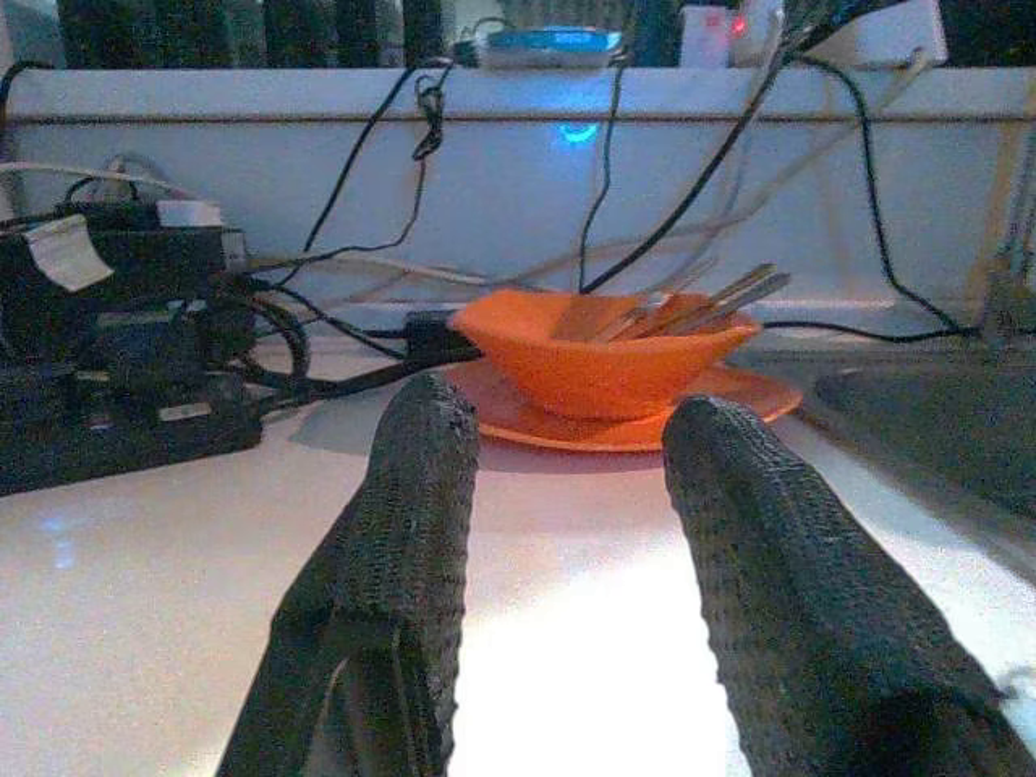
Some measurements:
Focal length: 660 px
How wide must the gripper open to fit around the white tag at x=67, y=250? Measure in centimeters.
4.0 centimeters

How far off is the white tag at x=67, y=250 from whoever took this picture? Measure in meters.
0.456 meters

